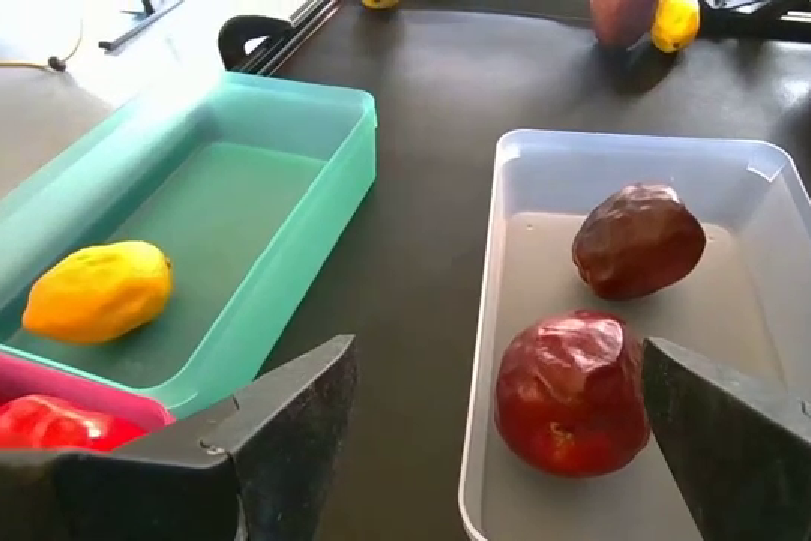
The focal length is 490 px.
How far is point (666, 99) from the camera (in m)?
0.451
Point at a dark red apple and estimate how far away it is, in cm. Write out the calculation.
Pixel: (569, 408)
Edges: (562, 315), (577, 476)
Apparent span = sqrt((577 - 562)^2 + (476 - 315)^2) = 162 px
Physical span: about 6.8 cm
Depth = focal length * physical span / apparent span = 490 * 6.8 / 162 = 20.6 cm
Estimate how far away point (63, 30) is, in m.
2.298
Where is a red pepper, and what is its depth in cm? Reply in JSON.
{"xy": [36, 423], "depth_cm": 19.6}
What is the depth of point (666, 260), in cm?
26.9
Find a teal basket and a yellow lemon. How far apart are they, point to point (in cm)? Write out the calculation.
Teal basket: pixel (223, 173), depth: about 40.0 cm
Yellow lemon: pixel (99, 293), depth: about 27.1 cm
Offset in the image plane: about 9.5 cm
Depth offset = 40.0 - 27.1 = 12.9 cm
Total distance = sqrt(offset in the image plane^2 + depth offset^2) = sqrt(9.5^2 + 12.9^2) = 16.0 cm
